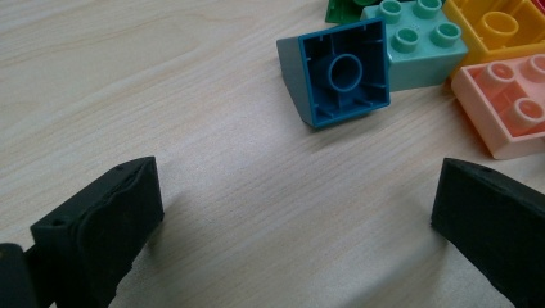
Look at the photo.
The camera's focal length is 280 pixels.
[INFO] dist the dark blue brick at (341,73) to the surface at (163,258): 3.5 inches
[INFO] the dark blue brick at (341,73) distance from viewpoint: 4.1 inches
[INFO] farther from camera (the surface at (163,258) vs the surface at (77,82)): the surface at (77,82)
[INFO] depth of the surface at (50,76): 4.9 inches
[INFO] z offset the surface at (120,45) from the surface at (409,31): 1.2 inches
[INFO] the surface at (306,180) range from camera: 4.0 inches
